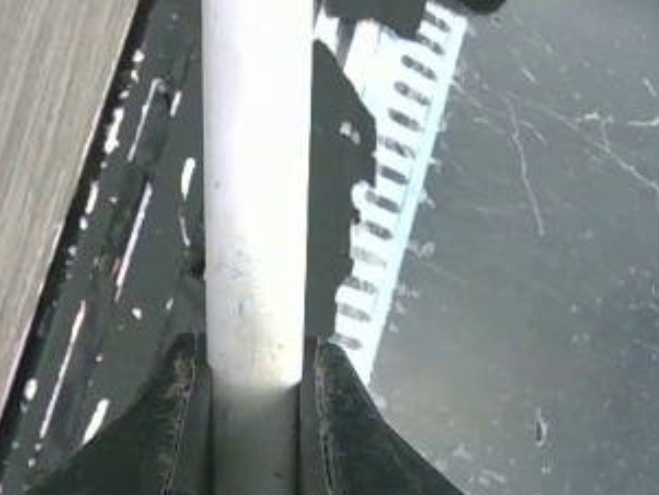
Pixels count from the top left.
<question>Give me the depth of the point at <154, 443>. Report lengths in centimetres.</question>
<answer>9.7 centimetres</answer>
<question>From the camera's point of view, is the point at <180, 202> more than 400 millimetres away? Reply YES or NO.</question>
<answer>NO</answer>
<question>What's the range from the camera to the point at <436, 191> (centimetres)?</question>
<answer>37.8 centimetres</answer>
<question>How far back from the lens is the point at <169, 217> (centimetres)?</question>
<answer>31.6 centimetres</answer>
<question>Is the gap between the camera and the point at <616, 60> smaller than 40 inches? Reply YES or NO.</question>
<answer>YES</answer>
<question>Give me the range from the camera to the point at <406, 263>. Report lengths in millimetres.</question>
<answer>370 millimetres</answer>
